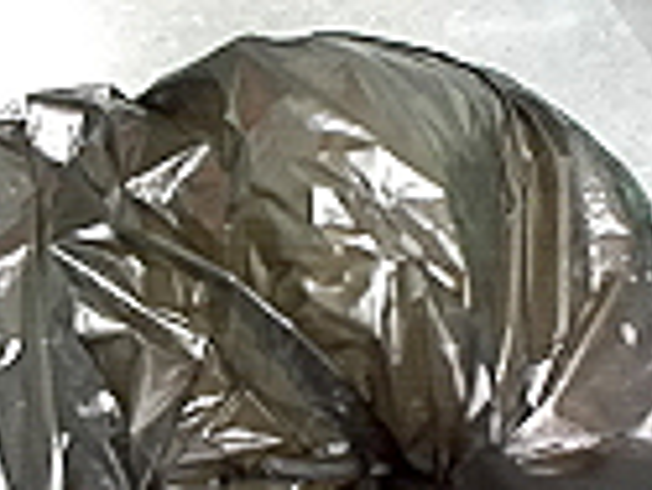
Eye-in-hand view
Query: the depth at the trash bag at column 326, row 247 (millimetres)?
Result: 124 millimetres
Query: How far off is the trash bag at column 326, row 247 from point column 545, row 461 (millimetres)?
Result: 76 millimetres
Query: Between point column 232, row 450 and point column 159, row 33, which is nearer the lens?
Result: Point column 232, row 450
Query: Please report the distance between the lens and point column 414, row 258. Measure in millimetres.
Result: 121 millimetres
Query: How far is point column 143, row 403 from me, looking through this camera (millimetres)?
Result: 126 millimetres
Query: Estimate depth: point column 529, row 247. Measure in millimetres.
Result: 129 millimetres
